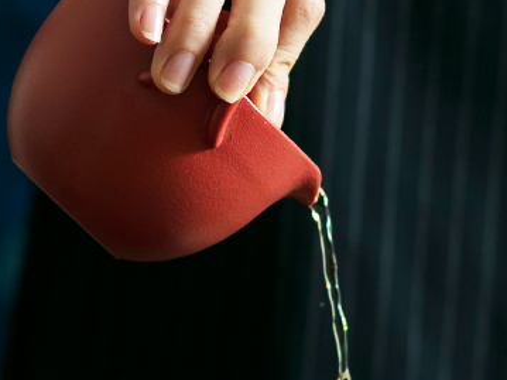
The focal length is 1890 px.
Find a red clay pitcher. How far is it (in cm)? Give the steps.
Location: (141, 136)
Edge pixels: (26, 54), (252, 218)
Size in the image = √((252 − 26)² + (218 − 54)²) = 279 px
Real size ≈ 9.0 cm
Distance = focal length × real size / size in the image = 1890 × 9.0 / 279 = 61.0 cm
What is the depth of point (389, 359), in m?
0.87
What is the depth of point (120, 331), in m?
0.88
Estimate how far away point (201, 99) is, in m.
0.60
